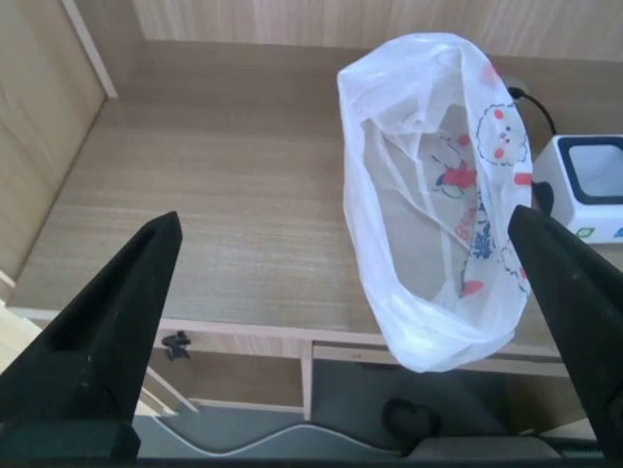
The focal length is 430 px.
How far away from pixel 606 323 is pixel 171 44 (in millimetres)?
719

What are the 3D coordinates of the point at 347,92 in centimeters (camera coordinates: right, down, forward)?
(3.6, -14.9, 46.8)

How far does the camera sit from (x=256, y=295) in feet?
1.44

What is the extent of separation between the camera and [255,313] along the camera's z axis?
428mm

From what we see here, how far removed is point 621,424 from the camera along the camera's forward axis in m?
0.08

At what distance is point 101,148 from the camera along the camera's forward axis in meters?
0.55

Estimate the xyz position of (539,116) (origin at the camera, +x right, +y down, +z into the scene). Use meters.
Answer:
(0.307, -0.159, 0.601)

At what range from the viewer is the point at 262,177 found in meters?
0.53

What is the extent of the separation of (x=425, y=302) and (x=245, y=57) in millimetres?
491

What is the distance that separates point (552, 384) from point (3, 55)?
39.73 inches

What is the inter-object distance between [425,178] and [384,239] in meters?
0.19

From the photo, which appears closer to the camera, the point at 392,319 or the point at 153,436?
the point at 392,319

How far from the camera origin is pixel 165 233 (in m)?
0.11

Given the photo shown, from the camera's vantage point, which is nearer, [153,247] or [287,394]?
[153,247]

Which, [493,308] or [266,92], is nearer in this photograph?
[493,308]

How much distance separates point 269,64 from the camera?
65.3 cm

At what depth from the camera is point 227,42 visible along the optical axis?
676mm

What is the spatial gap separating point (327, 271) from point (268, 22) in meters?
0.41

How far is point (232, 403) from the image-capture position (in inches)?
37.30

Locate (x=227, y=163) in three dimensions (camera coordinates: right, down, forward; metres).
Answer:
(-0.106, -0.087, 0.539)

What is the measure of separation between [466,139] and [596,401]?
20.06 inches

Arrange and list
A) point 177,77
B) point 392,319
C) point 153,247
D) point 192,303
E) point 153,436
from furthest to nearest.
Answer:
point 153,436 > point 177,77 > point 192,303 > point 392,319 > point 153,247

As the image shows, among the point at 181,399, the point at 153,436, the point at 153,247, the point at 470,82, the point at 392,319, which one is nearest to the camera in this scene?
the point at 153,247
